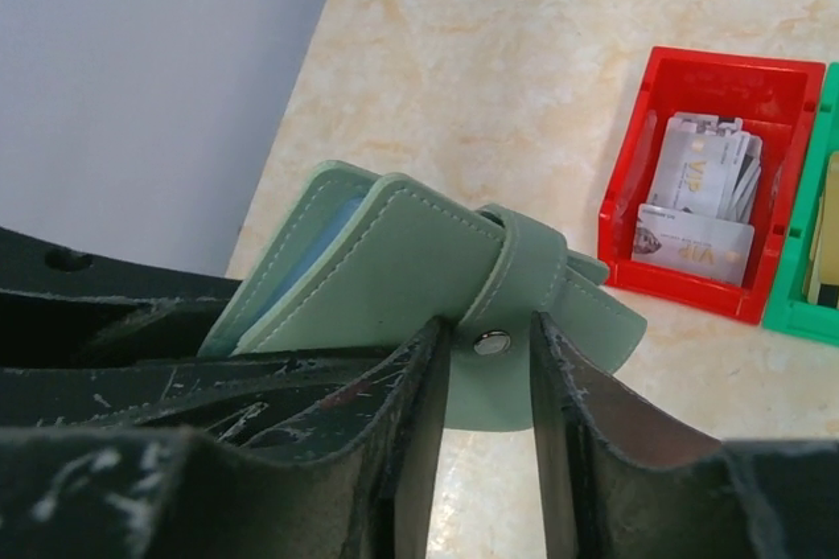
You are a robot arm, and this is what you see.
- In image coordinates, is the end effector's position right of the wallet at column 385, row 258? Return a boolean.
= True
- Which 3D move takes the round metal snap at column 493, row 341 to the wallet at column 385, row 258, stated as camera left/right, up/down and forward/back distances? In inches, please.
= 0.9 to the left, 0.9 up and 0.9 back
